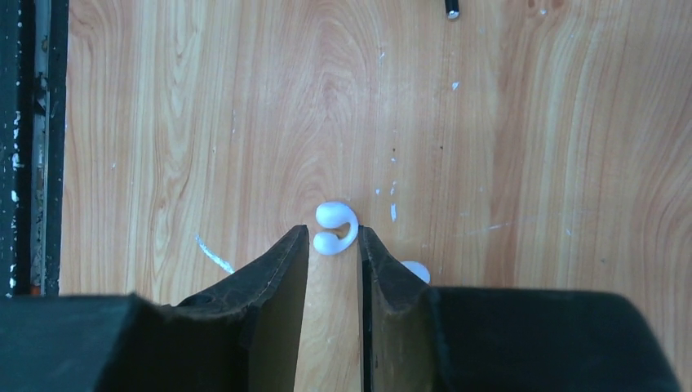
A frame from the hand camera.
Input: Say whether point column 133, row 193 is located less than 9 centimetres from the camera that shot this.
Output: no
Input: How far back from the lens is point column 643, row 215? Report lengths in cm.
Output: 15.9 centimetres from the camera.
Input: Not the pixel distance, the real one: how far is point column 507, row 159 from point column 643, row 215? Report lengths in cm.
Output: Approximately 6.5 centimetres.
